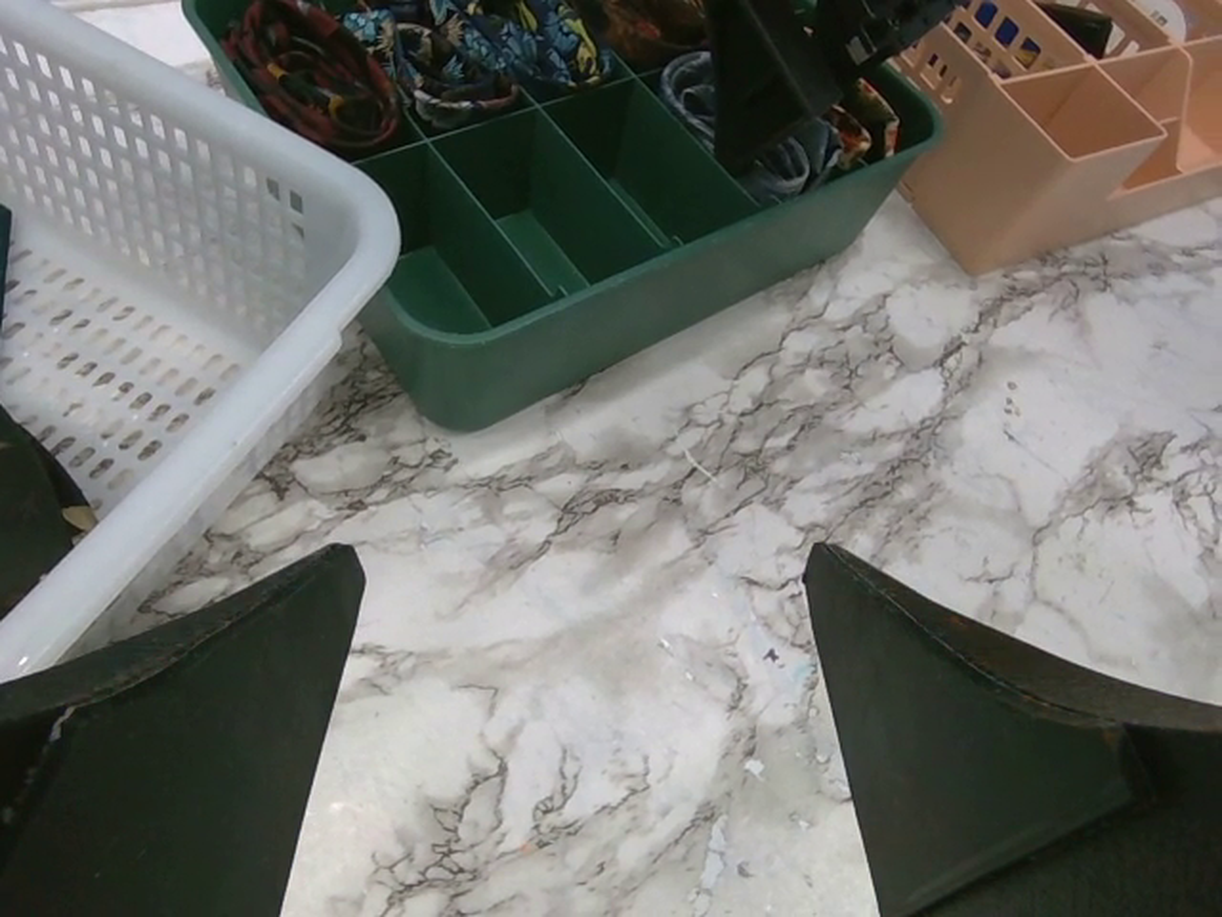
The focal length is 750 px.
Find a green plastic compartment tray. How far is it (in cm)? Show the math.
Position in the image: (575, 230)
Endpoints: (587, 93), (700, 320)
Size in pixels = √((700 − 587)² + (320 − 93)²) = 254 px
True size ≈ 12.9 cm
Distance from the camera = focal length × true size / size in pixels = 750 × 12.9 / 254 = 38.1 cm
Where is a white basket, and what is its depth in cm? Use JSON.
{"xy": [197, 256], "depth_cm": 31.7}
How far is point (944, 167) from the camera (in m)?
0.448
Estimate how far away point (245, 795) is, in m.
0.103
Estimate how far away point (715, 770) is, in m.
0.296
